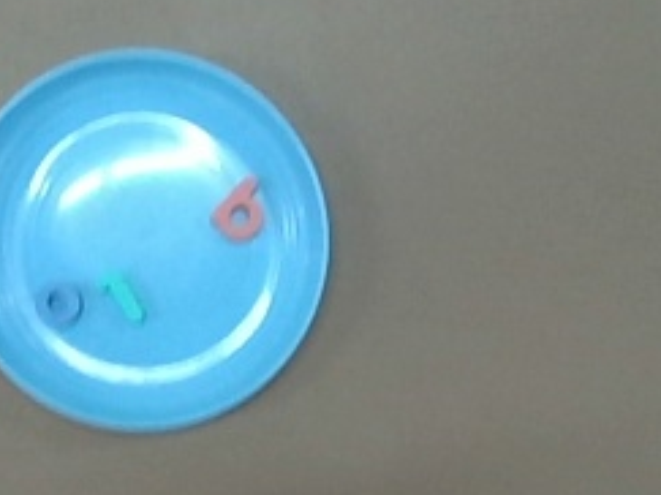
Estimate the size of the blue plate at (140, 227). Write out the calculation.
Actual span: about 19.9 cm
Edges: (6, 107), (274, 374)
Apparent span = sqrt((274 - 6)^2 + (374 - 107)^2) = 378 px
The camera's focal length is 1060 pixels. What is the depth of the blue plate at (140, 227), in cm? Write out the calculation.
Distance = focal length * actual span / apparent span = 1060 * 19.9 / 378 = 55.8 cm
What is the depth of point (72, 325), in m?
0.573
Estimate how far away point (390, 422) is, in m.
0.588
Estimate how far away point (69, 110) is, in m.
0.560
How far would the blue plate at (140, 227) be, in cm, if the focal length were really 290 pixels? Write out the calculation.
Distance = focal length * actual span / apparent span = 290 * 19.9 / 378 = 15.3 cm
